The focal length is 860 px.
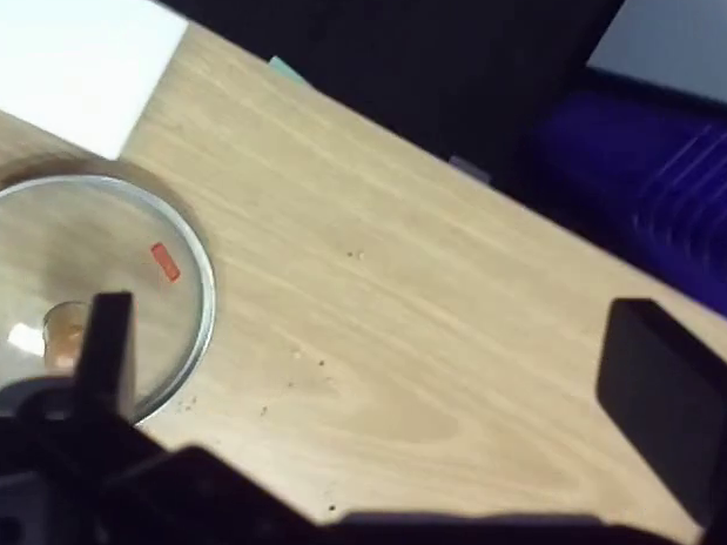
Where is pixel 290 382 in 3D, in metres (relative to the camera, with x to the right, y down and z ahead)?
(-0.048, 0.071, 0.563)

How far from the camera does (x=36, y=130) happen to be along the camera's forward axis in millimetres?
433

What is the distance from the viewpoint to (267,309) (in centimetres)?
53.5

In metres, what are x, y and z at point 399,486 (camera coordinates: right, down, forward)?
(0.023, 0.152, 0.638)

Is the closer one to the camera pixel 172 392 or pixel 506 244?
pixel 172 392

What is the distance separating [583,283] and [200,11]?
2.351 feet

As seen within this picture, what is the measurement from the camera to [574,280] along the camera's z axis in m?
0.620

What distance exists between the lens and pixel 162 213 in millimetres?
475

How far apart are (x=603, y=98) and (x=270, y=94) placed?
92.0 centimetres

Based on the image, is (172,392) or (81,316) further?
(172,392)

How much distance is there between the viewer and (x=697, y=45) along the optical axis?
1195mm

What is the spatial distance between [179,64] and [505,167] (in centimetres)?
100.6

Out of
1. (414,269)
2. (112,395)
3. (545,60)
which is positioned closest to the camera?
(112,395)

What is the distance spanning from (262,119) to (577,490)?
40.4 centimetres

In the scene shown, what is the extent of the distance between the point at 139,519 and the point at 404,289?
1.580 ft

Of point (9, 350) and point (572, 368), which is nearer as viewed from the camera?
point (9, 350)

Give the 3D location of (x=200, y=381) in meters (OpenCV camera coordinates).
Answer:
(-0.102, 0.068, 0.535)

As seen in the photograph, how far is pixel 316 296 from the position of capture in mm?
545

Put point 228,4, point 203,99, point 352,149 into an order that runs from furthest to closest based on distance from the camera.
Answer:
1. point 228,4
2. point 352,149
3. point 203,99

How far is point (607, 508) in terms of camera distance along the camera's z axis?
2.415ft

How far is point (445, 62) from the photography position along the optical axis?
4.232 ft

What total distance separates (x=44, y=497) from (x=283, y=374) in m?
0.452

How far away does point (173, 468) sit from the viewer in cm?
9.4
